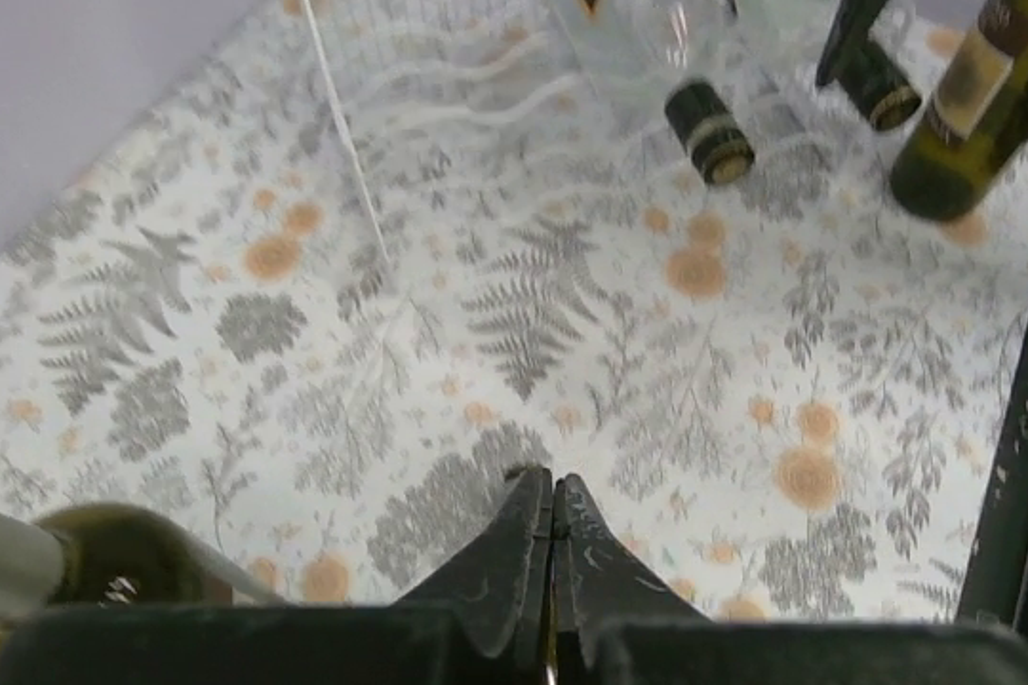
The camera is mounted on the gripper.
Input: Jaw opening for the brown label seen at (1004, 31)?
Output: roughly 37 millimeters
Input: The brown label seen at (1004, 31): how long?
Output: roughly 92 millimeters
